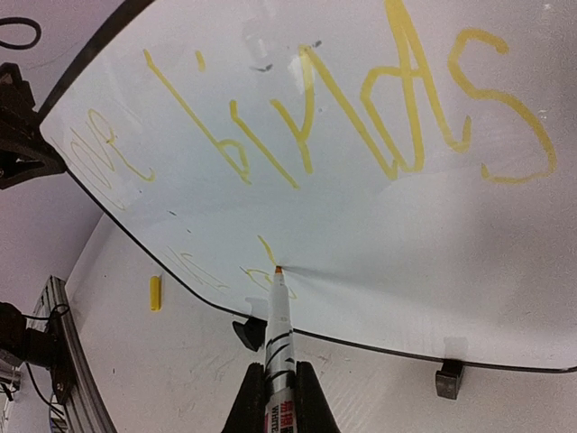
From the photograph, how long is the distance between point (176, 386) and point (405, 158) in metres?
0.31

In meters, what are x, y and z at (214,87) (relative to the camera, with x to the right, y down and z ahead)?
(-0.017, -0.033, 0.073)

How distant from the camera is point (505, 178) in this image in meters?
0.06

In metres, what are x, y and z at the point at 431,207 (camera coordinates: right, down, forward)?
(0.039, -0.003, 0.075)

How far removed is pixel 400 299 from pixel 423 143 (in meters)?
0.08

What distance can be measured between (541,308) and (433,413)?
0.12 m

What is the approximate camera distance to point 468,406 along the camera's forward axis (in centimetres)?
14.5

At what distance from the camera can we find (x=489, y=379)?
0.478ft

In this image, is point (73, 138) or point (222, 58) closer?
point (222, 58)

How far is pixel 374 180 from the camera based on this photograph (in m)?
0.08

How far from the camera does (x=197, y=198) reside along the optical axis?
12.3cm

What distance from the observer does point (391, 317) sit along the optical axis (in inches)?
5.39

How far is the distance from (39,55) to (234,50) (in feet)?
2.02

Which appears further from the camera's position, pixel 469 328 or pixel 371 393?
pixel 371 393

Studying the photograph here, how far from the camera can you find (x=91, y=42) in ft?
0.24

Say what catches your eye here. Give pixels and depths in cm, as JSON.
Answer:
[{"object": "marker", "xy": [278, 329], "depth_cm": 10.3}, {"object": "whiteboard", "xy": [379, 253], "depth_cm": 10.1}]

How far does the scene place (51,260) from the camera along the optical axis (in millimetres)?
538
